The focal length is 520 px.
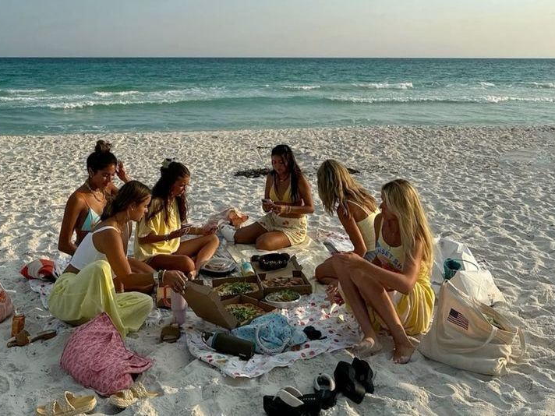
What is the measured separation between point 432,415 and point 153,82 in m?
34.3

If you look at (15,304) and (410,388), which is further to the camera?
(15,304)

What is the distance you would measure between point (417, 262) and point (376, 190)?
5.03 metres

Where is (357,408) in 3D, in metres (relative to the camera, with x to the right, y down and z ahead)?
(0.48, 1.20, 3.13)

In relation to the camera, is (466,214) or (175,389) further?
(466,214)

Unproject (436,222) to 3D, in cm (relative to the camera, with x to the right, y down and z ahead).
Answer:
(207, 19, 678)

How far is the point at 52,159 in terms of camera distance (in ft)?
35.9

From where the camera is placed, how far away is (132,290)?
14.8 feet

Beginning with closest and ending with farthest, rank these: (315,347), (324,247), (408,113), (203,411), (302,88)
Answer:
(203,411), (315,347), (324,247), (408,113), (302,88)

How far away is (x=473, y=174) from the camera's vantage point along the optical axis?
950 centimetres

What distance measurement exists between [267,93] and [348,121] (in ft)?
33.2

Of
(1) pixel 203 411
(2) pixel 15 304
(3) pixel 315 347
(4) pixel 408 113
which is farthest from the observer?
(4) pixel 408 113

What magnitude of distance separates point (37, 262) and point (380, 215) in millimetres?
3226

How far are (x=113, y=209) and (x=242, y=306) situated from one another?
4.38ft

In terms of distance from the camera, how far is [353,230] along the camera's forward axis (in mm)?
4874

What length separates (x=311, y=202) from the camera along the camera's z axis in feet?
19.2

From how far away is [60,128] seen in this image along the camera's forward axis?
1670 cm

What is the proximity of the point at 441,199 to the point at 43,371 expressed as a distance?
5.98 metres

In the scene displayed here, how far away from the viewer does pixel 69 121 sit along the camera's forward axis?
18.4m

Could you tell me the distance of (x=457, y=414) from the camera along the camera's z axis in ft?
9.99

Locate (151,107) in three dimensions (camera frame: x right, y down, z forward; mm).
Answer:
(-5460, -4379, 22616)

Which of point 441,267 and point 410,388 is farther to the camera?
point 441,267

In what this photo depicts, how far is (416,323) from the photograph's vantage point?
387cm
